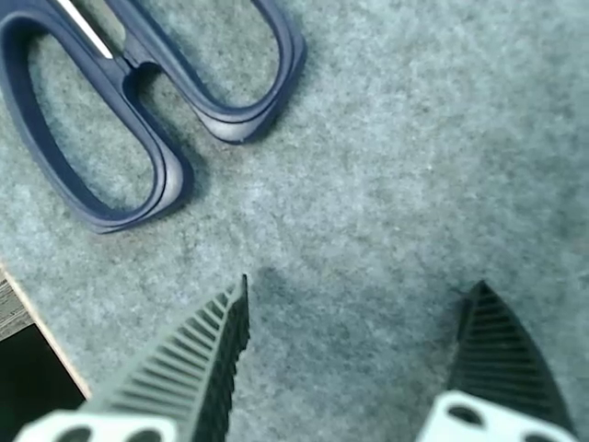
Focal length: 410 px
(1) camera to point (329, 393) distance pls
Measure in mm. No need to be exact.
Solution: 122
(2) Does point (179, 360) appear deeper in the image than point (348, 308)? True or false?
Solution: false
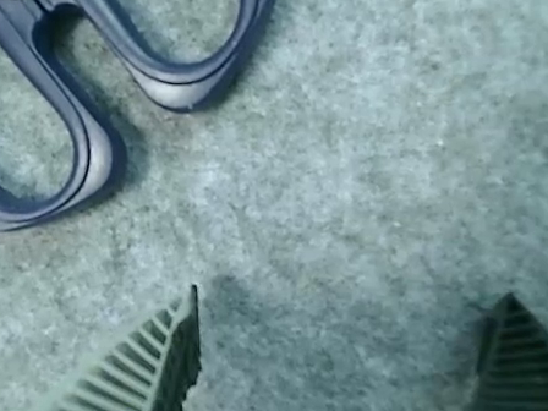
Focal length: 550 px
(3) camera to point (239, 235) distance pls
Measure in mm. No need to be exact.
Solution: 117
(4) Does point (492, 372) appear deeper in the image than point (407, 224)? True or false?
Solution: false
